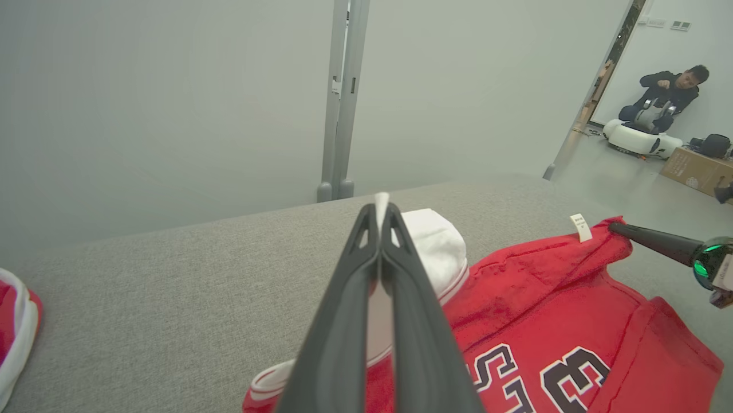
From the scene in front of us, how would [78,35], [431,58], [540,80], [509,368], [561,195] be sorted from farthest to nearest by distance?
[540,80]
[431,58]
[561,195]
[78,35]
[509,368]

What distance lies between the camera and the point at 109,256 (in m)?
0.275

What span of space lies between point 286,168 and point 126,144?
29.9 centimetres

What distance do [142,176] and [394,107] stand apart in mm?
576

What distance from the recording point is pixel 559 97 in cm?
103.3

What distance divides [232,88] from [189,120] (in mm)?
101

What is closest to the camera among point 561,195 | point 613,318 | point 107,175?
point 613,318

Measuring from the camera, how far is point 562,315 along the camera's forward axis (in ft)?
0.939

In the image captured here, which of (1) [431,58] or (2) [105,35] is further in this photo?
(1) [431,58]

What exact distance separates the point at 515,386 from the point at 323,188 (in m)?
0.595

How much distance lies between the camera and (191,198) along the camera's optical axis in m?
0.588

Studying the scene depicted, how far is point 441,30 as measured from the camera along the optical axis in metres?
0.685

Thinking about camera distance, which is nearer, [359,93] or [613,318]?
[613,318]

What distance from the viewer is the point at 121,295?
0.772ft

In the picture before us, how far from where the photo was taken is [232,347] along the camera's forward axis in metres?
0.210

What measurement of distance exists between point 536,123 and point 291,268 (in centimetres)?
110.2

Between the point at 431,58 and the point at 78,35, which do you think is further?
the point at 431,58

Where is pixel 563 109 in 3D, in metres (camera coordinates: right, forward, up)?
(0.776, 1.081, 0.349)

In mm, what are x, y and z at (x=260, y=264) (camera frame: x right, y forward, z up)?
(-109, 291, -69)

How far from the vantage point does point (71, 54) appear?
39.3 cm

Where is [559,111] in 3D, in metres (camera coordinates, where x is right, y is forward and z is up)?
(0.757, 1.078, 0.339)

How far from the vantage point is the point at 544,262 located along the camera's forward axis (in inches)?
11.63

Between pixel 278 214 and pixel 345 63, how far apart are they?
0.394 metres
